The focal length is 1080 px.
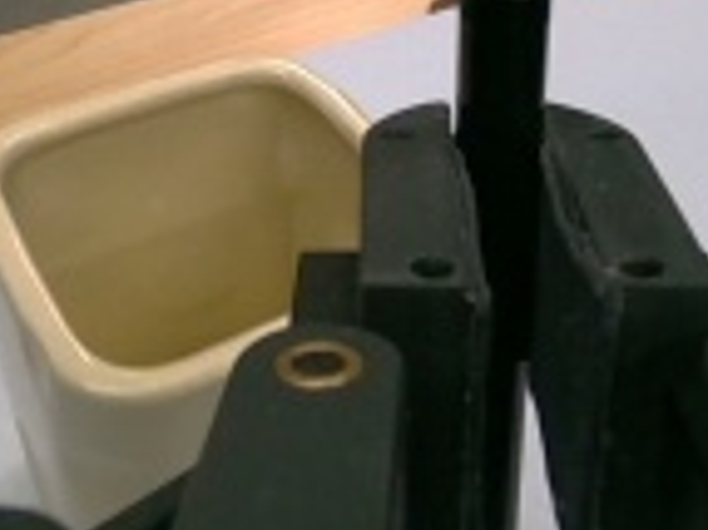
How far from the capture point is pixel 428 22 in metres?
0.445

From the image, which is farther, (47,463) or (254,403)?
(47,463)

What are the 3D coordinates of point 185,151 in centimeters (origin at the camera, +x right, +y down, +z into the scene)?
(-3.8, -2.6, 24.3)

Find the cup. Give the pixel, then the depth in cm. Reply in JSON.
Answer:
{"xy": [151, 260], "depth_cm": 25.8}

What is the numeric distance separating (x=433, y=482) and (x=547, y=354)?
16 mm

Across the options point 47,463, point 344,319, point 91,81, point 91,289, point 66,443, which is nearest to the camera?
point 344,319

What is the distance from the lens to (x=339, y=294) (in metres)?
0.089

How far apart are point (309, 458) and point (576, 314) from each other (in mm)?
29

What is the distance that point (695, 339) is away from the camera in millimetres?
78

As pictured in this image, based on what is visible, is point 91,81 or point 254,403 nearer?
point 254,403

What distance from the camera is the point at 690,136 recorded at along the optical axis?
0.403 meters

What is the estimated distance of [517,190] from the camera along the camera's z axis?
94 mm

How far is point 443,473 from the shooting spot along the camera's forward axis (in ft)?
0.272

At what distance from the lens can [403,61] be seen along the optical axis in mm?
426

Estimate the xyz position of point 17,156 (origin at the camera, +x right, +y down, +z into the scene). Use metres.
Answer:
(-0.068, -0.022, 0.217)

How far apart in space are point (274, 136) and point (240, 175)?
0.014 metres

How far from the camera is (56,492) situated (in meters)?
0.219
